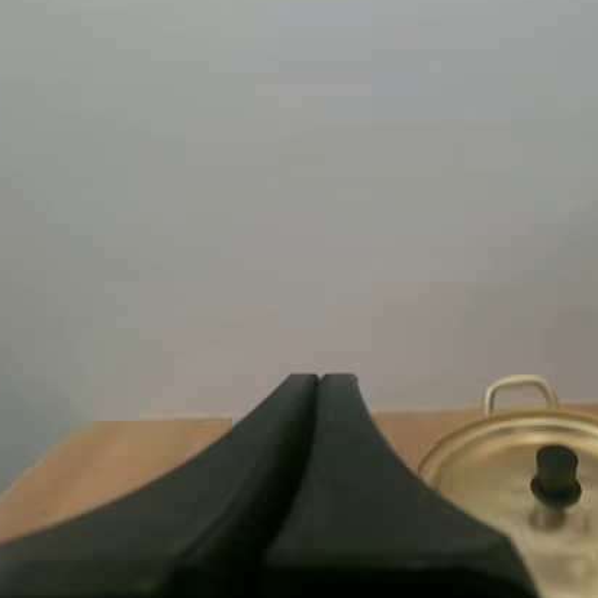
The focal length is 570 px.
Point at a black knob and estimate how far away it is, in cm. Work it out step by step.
Position in the image: (556, 489)
Endpoints: (556, 444), (556, 508)
Size in pixels = 508 - 444 = 64 px
Actual size ~ 3.4 cm
Distance from the camera = focal length * actual size / size in pixels = 570 * 3.4 / 64 = 30.3 cm
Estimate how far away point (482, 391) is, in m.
0.536
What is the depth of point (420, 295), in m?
0.507
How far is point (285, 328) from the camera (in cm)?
52.5
